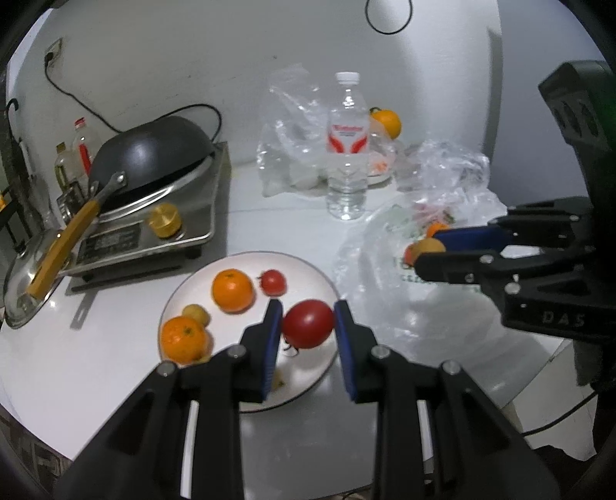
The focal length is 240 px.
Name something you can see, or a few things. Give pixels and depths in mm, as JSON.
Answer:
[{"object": "big tomato", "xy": [308, 324], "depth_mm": 110}, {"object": "plate", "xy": [308, 269], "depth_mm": 248}]

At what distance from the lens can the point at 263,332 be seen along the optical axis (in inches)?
3.64

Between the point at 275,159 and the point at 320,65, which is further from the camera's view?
the point at 320,65

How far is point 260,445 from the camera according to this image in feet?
0.441

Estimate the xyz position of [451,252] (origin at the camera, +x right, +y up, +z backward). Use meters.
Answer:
(0.082, -0.002, -0.115)

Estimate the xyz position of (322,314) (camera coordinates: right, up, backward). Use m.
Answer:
(0.008, -0.033, -0.114)

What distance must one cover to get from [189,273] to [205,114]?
1.530 feet

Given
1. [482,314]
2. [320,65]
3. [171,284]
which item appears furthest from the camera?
[320,65]

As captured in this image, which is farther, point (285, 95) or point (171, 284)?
point (285, 95)

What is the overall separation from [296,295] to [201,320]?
0.337 feet

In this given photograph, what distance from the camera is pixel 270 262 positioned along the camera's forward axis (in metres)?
0.264

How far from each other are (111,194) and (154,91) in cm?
38.0

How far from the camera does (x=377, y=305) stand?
0.230 metres

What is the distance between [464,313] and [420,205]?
0.170 m

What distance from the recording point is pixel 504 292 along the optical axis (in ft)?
0.223

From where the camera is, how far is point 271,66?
1.561 feet

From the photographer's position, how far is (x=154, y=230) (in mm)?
227

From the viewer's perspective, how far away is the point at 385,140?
431mm
